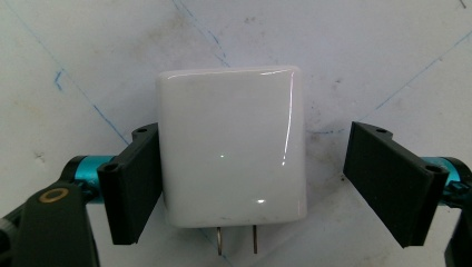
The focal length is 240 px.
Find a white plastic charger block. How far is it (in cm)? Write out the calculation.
Position in the image: (232, 132)
Endpoints: (228, 69), (236, 225)
Size in pixels = sqrt((236 - 228)^2 + (225 - 69)^2) = 156 px
True size: about 4.8 cm
Depth = focal length * true size / size in pixels = 240 * 4.8 / 156 = 7.4 cm
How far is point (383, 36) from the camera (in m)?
0.098
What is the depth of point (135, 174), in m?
0.065
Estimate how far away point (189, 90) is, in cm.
7.3
